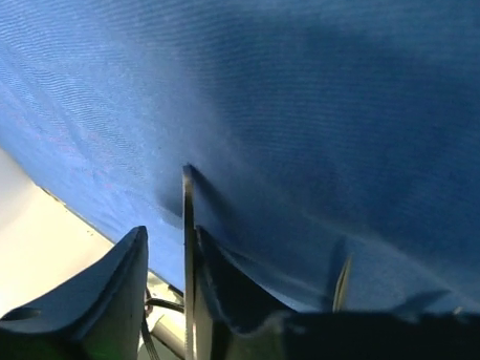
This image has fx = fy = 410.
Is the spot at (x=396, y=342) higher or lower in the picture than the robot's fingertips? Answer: lower
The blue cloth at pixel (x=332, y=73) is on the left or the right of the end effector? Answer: right
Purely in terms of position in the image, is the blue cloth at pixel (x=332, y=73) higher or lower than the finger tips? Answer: higher
